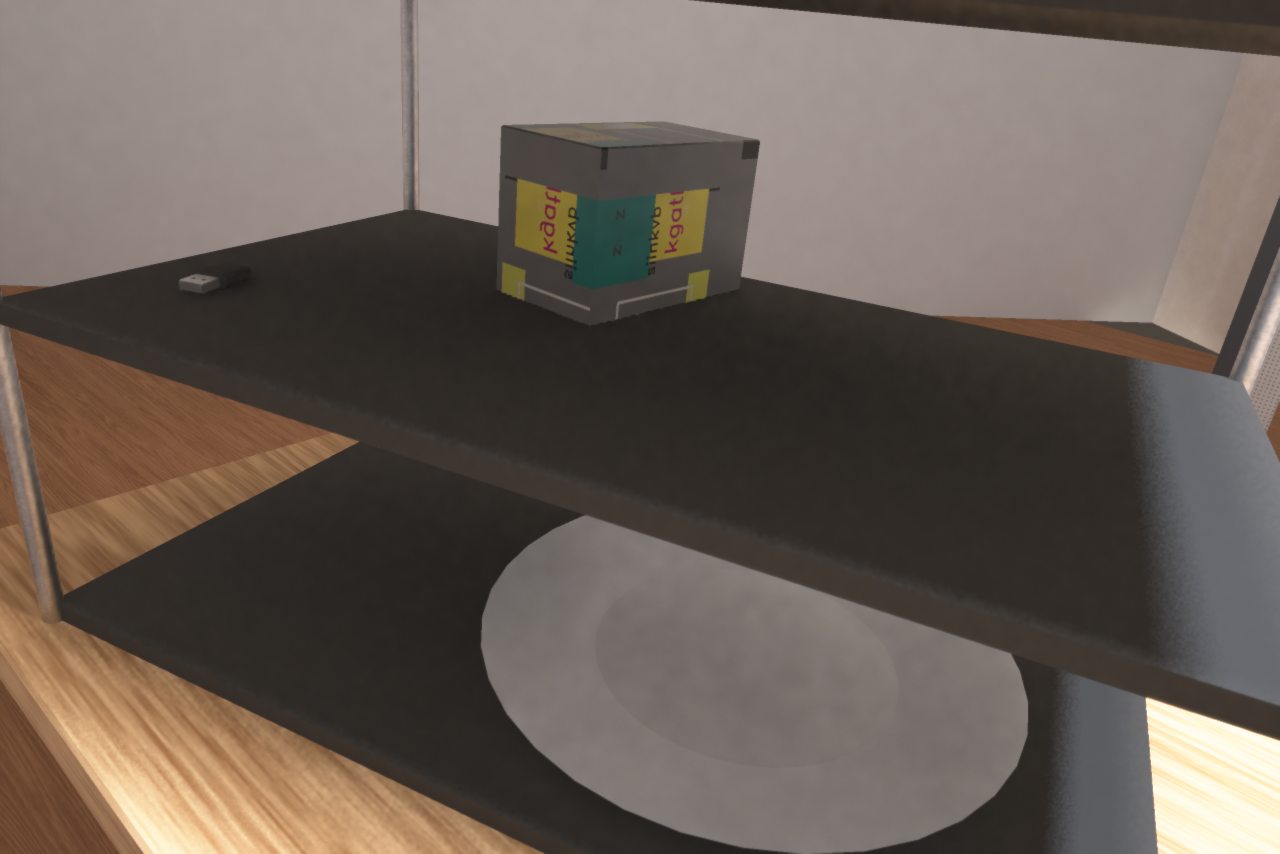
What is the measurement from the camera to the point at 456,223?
57.8cm

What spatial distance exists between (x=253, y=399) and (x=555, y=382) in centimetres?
10.9

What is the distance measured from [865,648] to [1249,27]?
33.4 centimetres

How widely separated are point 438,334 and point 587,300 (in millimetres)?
69

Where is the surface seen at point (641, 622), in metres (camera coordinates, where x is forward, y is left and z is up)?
(0.458, -0.001, -0.099)

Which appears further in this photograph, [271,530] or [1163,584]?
[271,530]

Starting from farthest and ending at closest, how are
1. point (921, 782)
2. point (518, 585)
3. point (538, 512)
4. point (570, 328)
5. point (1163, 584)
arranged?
point (538, 512)
point (518, 585)
point (570, 328)
point (921, 782)
point (1163, 584)

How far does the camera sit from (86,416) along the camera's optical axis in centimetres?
265.6

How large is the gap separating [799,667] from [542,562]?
0.14m

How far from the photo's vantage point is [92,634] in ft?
1.41

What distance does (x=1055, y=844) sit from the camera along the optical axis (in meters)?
0.36

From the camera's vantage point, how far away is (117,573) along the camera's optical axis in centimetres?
46.1

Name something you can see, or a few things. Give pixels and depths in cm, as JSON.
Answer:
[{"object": "box", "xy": [621, 216], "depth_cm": 40.5}]

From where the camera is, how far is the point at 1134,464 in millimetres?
331

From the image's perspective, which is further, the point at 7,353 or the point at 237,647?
the point at 237,647

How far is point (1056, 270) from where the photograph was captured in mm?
4520

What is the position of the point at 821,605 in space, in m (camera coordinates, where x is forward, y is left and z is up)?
(0.486, -0.098, -0.096)

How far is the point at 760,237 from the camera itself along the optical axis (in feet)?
13.61
